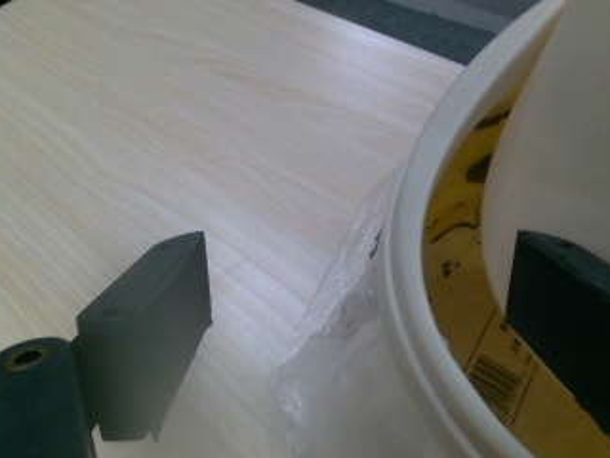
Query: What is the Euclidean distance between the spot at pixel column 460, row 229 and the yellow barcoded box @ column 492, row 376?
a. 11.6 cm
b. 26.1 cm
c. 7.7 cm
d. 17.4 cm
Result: c
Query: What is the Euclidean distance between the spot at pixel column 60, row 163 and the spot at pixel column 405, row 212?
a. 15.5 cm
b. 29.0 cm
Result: b
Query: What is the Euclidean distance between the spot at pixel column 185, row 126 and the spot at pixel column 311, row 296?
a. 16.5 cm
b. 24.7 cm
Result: a
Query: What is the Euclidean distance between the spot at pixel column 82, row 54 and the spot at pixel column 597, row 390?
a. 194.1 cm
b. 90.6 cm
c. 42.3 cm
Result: c
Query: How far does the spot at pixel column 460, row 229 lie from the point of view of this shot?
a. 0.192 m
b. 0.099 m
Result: a
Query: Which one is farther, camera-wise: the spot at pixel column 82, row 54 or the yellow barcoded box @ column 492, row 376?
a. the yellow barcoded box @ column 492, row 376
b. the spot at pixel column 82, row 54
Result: b
